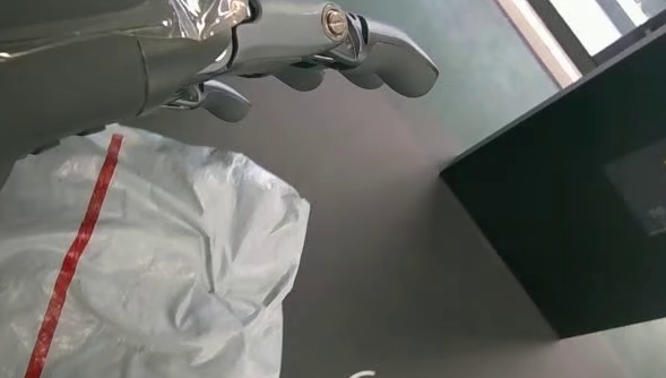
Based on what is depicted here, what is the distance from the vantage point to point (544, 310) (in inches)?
13.15

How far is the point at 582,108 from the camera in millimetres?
265

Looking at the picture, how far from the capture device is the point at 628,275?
28.7 centimetres

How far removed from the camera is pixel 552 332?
0.337 m

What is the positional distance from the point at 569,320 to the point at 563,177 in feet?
0.340

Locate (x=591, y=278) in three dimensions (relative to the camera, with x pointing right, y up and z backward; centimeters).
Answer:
(15.6, -5.5, -30.1)

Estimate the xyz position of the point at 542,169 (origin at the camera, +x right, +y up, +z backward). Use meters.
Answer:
(0.122, 0.012, -0.293)

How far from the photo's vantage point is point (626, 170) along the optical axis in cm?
26.4

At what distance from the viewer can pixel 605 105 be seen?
0.257 m

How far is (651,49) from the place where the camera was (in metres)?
0.236

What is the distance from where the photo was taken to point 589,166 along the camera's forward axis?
0.275 meters

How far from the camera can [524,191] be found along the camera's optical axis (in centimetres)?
30.5

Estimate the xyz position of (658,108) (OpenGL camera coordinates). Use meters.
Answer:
(0.158, 0.039, -0.244)
